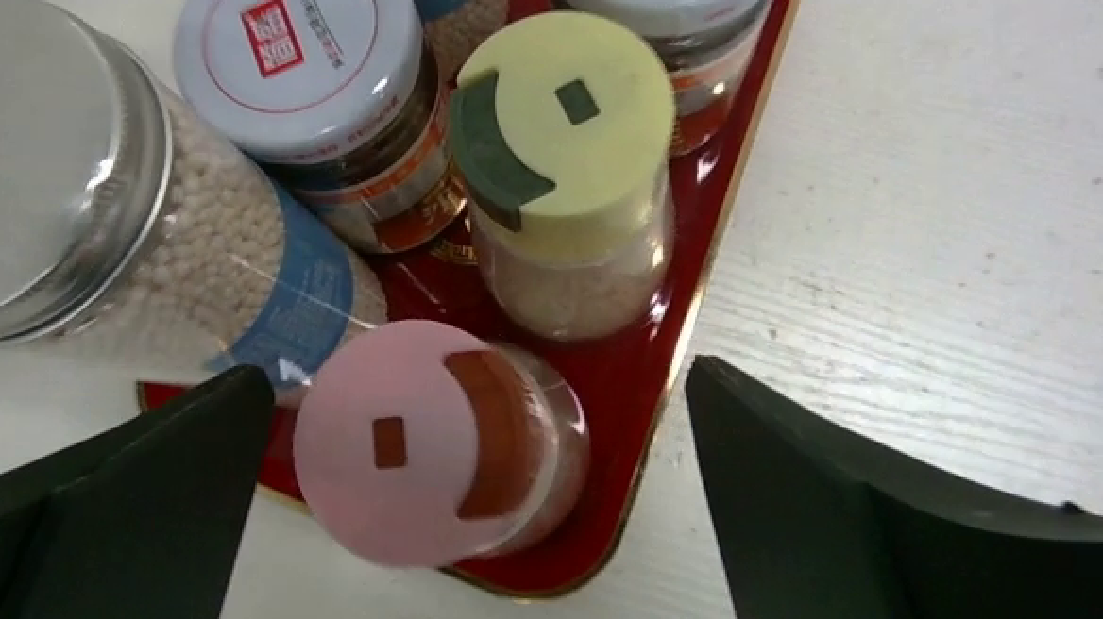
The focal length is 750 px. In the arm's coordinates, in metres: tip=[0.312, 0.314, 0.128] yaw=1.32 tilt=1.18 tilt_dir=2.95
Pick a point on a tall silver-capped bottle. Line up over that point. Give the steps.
Tall silver-capped bottle: at (8, 163)
Spot straight below the gripper: (477, 378)
Offset right in the image ≈ -0.065 m
Offset up in the image ≈ 0.027 m
Image right, in the arm's axes = (cos(yaw), sin(yaw)) = (cos(1.32), sin(1.32)) = (0.248, 0.969)
Image up, in the arm's axes = (-sin(yaw), cos(yaw)) = (-0.969, 0.248)
Move = offset right × image right + offset up × image up = -0.065 × (0.248, 0.969) + 0.027 × (-0.969, 0.248) = (-0.042, -0.056) m
Goal = tip + move = (0.312, 0.314) + (-0.042, -0.056) = (0.270, 0.258) m
Distance to move = √((-0.042)² + (-0.056)²) = 0.070 m
Lined up already (within 0.02 m)? 0.070 ≥ 0.02, so no
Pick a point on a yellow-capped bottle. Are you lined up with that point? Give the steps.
Yellow-capped bottle: at (565, 134)
Spot straight below the gripper: (477, 378)
Offset right in the image ≈ 0.020 m
Offset up in the image ≈ 0.046 m
Image right, in the arm's axes = (cos(yaw), sin(yaw)) = (cos(1.32), sin(1.32)) = (0.248, 0.969)
Image up, in the arm's axes = (-sin(yaw), cos(yaw)) = (-0.969, 0.248)
Move = offset right × image right + offset up × image up = 0.020 × (0.248, 0.969) + 0.046 × (-0.969, 0.248) = (-0.040, 0.031) m
Goal = tip + move = (0.312, 0.314) + (-0.040, 0.031) = (0.272, 0.345) m
Distance to move = √((-0.040)² + 0.031²) = 0.051 m
Lined up (within 0.02 m)? 0.051 ≥ 0.02, so no
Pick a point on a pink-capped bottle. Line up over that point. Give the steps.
Pink-capped bottle: at (414, 442)
Spot straight below the gripper: (477, 378)
Offset right in the image ≈ -0.009 m
Offset up in the image ≈ -0.014 m
Image right, in the arm's axes = (cos(yaw), sin(yaw)) = (cos(1.32), sin(1.32)) = (0.248, 0.969)
Image up, in the arm's axes = (-sin(yaw), cos(yaw)) = (-0.969, 0.248)
Move = offset right × image right + offset up × image up = -0.009 × (0.248, 0.969) + (-0.014) × (-0.969, 0.248) = (0.011, -0.012) m
Goal = tip + move = (0.312, 0.314) + (0.011, -0.012) = (0.323, 0.302) m
Distance to move = √(0.011² + (-0.012)²) = 0.016 m
Lined up already (within 0.02 m)? 0.016 < 0.02, so yes
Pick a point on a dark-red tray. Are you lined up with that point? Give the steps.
Dark-red tray: at (660, 361)
Spot straight below the gripper: (477, 378)
Offset right in the image ≈ 0.042 m
Offset up in the image ≈ 0.020 m
Image right, in the arm's axes = (cos(yaw), sin(yaw)) = (cos(1.32), sin(1.32)) = (0.248, 0.969)
Image up, in the arm's axes = (-sin(yaw), cos(yaw)) = (-0.969, 0.248)
Move = offset right × image right + offset up × image up = 0.042 × (0.248, 0.969) + 0.020 × (-0.969, 0.248) = (-0.009, 0.046) m
Goal = tip + move = (0.312, 0.314) + (-0.009, 0.046) = (0.303, 0.360) m
Distance to move = √((-0.009)² + 0.046²) = 0.047 m
Lined up (within 0.02 m)? 0.047 ≥ 0.02, so no
